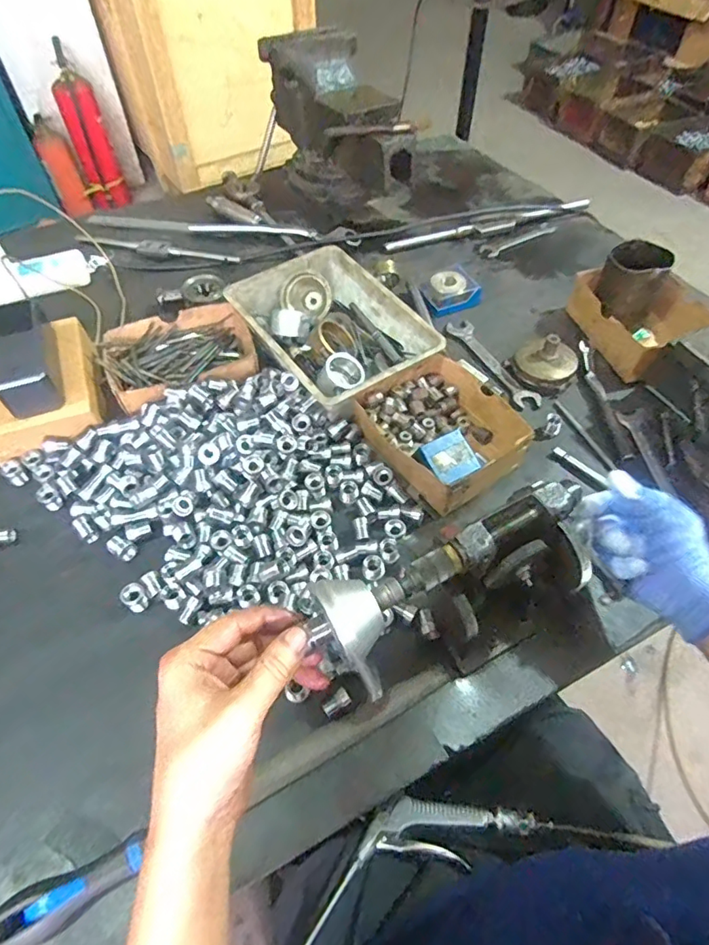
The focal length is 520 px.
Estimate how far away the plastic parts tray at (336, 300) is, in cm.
65.1
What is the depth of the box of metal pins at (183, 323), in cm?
64.8
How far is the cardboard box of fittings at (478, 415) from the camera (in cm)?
58.4
